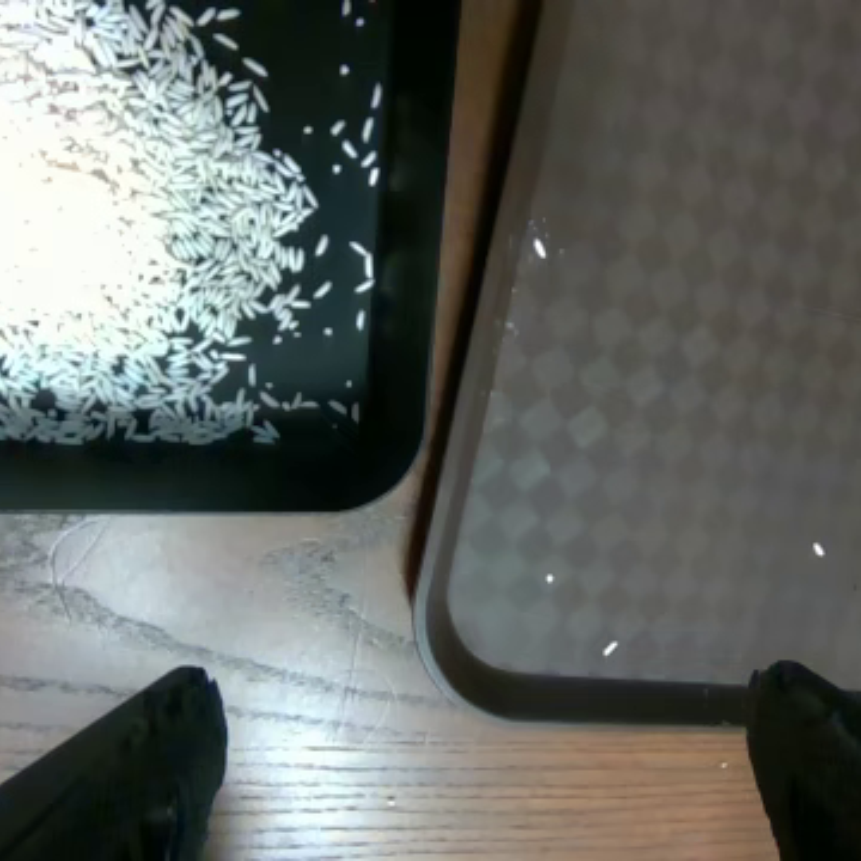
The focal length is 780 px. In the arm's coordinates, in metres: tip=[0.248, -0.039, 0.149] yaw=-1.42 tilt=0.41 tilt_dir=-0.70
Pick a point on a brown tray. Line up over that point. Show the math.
Brown tray: at (852, 206)
Where the gripper would land: (325, 460)
Offset right in the image ≈ 0.189 m
Offset up in the image ≈ 0.081 m
Image right, in the arm's axes = (cos(yaw), sin(yaw)) = (cos(-1.42), sin(-1.42)) = (0.150, -0.989)
Image up, in the arm's axes = (-sin(yaw), cos(yaw)) = (0.989, 0.150)
Move = offset right × image right + offset up × image up = 0.189 × (0.150, -0.989) + 0.081 × (0.989, 0.150) = (0.108, -0.175) m
New position = tip + move = (0.248, -0.039) + (0.108, -0.175) = (0.356, -0.214) m
Length of the move = √(0.108² + (-0.175)²) = 0.206 m
Lined up before the move (within 0.02 m)? 0.206 ≥ 0.02, so no
